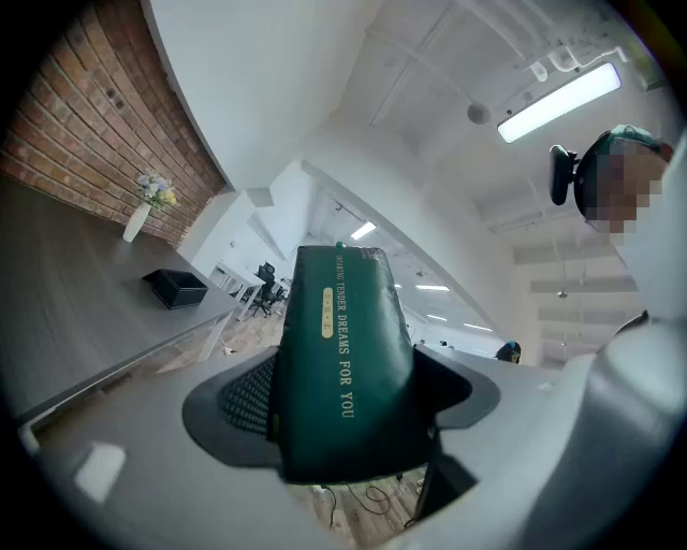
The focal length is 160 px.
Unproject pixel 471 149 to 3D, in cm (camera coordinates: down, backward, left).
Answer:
(-150.4, -140.6, -155.2)

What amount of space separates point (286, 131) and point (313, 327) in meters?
1.729

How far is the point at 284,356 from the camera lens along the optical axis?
8.4 cm

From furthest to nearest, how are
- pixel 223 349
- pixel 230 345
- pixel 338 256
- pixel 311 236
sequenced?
pixel 311 236
pixel 230 345
pixel 223 349
pixel 338 256

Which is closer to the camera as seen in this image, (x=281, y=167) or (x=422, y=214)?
(x=281, y=167)

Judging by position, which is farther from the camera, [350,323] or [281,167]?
[281,167]

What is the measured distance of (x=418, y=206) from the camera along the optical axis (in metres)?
1.797

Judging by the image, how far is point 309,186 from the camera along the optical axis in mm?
2890

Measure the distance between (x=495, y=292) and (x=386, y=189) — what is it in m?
2.574

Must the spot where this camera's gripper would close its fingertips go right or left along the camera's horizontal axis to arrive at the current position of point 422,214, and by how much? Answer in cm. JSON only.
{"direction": "right", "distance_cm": 92.7}

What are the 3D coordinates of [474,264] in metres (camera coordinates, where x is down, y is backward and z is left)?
(-0.107, -2.067, -1.950)

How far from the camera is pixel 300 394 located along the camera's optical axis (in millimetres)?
68

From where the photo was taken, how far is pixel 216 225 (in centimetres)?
110.4

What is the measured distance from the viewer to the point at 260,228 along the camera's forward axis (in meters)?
2.301

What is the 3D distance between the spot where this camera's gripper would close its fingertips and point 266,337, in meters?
2.895

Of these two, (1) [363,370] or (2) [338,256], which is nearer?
(1) [363,370]

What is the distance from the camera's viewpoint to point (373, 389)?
71mm

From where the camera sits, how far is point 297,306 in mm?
100

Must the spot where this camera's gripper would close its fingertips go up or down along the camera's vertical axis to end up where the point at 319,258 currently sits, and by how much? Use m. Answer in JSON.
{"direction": "up", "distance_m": 0.064}

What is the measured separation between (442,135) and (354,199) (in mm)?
1435

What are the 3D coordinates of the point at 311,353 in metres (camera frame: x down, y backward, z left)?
(0.045, -0.082, 0.018)

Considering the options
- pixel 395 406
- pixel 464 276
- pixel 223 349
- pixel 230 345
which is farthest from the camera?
pixel 464 276

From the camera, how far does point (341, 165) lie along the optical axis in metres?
1.541

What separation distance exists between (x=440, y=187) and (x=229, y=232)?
8.667 feet

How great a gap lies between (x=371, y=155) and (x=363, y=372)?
2.137 metres

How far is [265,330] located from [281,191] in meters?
2.390

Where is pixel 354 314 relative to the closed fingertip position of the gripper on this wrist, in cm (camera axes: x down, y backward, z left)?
(-2.7, 1.2, 0.2)
